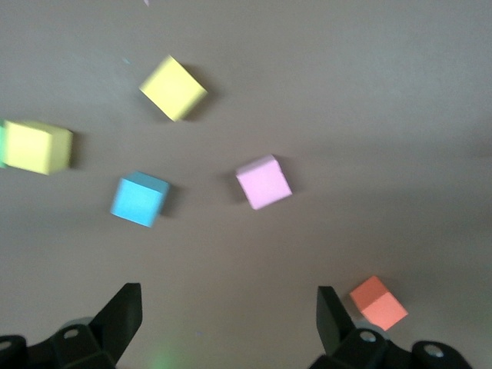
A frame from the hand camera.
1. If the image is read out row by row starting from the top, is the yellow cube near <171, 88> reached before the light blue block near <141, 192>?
yes
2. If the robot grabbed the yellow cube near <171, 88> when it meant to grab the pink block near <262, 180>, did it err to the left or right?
left
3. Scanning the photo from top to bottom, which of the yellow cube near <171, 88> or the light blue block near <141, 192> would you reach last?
the light blue block
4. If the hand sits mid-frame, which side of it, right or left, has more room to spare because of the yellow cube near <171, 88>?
right
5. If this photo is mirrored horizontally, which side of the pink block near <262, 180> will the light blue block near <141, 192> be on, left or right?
right
